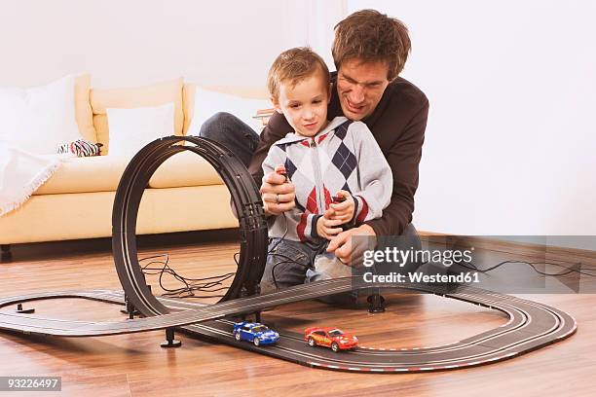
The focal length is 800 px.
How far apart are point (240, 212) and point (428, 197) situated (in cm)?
203

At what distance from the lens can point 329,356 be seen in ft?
5.21

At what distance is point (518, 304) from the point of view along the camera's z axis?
204cm

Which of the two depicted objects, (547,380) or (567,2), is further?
(567,2)

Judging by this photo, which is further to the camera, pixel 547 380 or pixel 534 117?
pixel 534 117

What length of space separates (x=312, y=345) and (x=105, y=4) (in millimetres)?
3812

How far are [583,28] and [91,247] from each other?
246 cm

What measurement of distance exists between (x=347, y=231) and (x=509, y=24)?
4.71ft

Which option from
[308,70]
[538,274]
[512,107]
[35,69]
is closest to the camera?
[308,70]

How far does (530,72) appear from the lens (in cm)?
301

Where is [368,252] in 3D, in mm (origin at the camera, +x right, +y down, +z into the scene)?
(186, 142, 2104)

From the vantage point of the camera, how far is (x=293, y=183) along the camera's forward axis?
7.26 feet

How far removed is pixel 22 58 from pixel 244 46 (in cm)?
140

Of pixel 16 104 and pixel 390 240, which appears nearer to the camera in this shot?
pixel 390 240

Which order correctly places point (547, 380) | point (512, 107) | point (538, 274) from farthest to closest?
point (512, 107) > point (538, 274) > point (547, 380)

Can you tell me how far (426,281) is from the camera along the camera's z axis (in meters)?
2.27

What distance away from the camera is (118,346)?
1791 mm

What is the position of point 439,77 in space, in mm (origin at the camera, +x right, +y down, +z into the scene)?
(640, -547, 3607)

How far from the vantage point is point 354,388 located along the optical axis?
1396mm

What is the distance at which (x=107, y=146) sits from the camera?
15.0ft

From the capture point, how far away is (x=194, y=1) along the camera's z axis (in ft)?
16.9

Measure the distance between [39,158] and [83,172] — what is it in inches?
8.1

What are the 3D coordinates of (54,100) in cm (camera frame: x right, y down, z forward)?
(-135, -54, 443)
